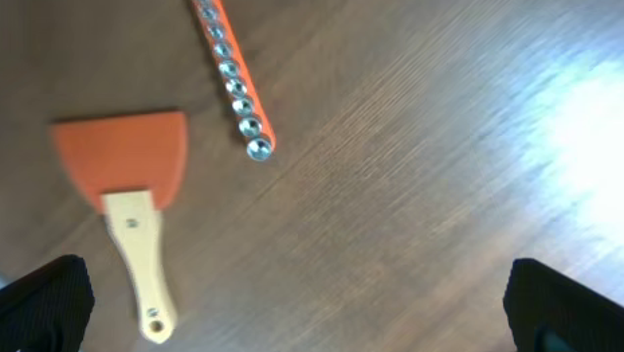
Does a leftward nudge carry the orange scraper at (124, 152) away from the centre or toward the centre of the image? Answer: away from the centre
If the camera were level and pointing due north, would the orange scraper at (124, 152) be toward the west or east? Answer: west
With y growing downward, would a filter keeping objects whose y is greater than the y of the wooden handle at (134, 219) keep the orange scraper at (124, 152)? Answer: no
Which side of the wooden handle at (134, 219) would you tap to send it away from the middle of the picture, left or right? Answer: right
